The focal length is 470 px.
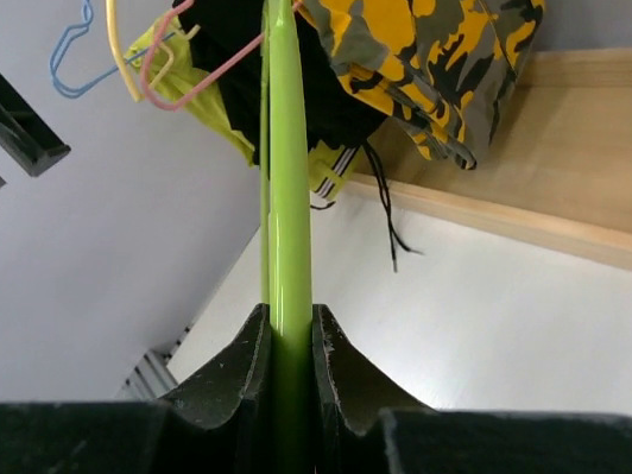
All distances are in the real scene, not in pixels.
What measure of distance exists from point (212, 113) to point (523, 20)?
38.4 cm

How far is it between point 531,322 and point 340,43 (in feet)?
1.121

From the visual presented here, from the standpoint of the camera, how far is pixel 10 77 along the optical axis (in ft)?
2.091

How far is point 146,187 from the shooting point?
799mm

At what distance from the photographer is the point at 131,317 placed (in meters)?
0.858

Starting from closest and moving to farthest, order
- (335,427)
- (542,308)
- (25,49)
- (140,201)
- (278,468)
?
(335,427)
(278,468)
(542,308)
(25,49)
(140,201)

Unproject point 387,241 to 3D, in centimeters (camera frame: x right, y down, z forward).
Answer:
(10.2, 0.7, 66.9)

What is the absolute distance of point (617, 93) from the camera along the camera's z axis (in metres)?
0.562

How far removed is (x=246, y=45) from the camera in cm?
44.2

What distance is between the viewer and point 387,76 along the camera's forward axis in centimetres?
45.3

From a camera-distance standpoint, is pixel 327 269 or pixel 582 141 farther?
pixel 327 269

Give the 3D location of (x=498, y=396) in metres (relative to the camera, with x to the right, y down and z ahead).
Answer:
(0.187, 0.163, 0.474)

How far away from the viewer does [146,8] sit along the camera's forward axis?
71.5cm

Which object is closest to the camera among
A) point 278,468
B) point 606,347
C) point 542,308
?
point 278,468

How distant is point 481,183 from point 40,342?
745mm

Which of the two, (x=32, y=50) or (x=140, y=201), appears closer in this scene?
(x=32, y=50)

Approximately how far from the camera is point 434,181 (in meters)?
0.669

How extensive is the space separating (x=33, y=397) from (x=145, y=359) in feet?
0.638

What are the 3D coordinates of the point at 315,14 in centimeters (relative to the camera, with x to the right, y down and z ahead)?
(-0.1, -18.6, 39.4)

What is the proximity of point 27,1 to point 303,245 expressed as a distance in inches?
27.88

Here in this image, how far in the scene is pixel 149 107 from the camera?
0.761 m

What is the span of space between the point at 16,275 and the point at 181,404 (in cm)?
78.8
